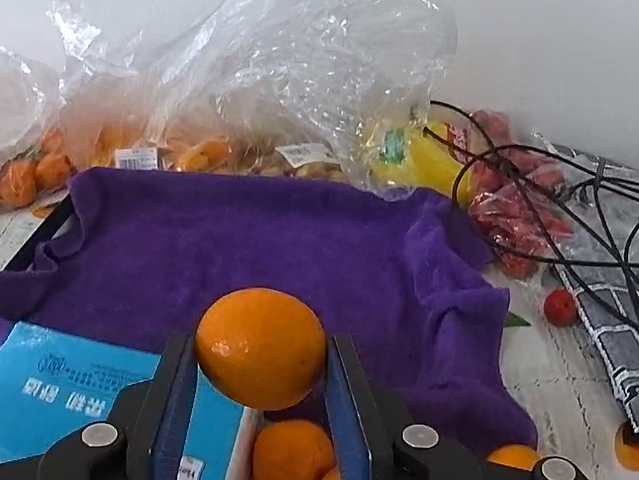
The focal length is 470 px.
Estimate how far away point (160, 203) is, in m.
0.434
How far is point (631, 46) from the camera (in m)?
0.382
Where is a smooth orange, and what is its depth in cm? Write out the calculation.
Position in the image: (260, 344)
Edge pixels: (198, 326), (320, 369)
Apparent size = √((320 - 198)² + (369 - 326)²) = 129 px
Actual size ≈ 3.2 cm
Depth = focal length · actual size / apparent size = 470 · 3.2 / 129 = 11.7 cm
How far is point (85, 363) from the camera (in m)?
0.228
